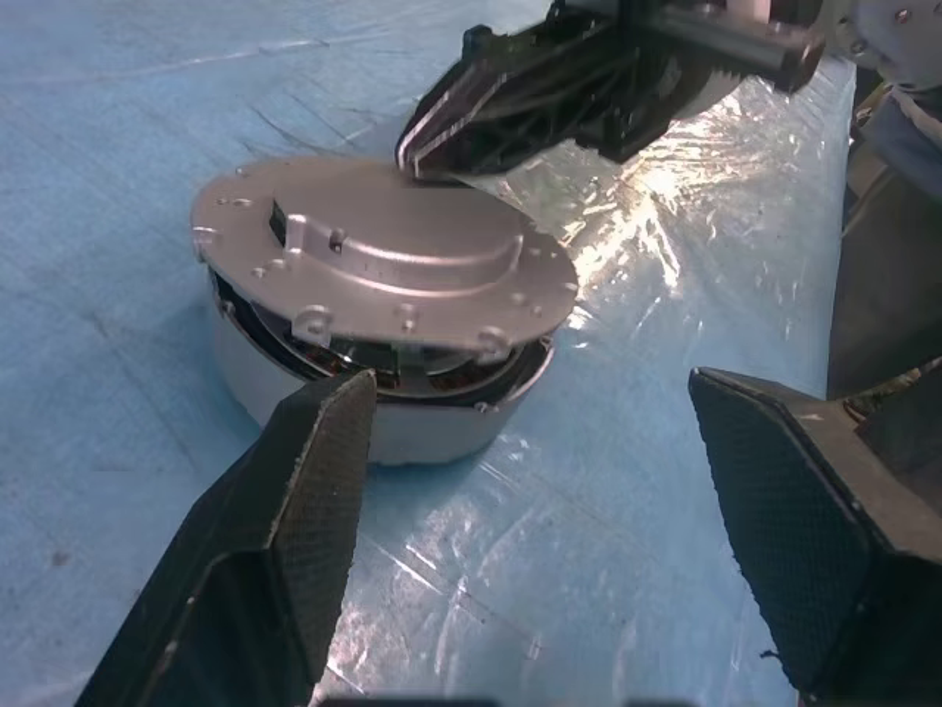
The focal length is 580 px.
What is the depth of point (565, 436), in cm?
18.9
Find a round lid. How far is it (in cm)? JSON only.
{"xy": [355, 251], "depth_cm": 12.3}
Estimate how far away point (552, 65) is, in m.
0.148
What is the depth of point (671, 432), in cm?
20.6
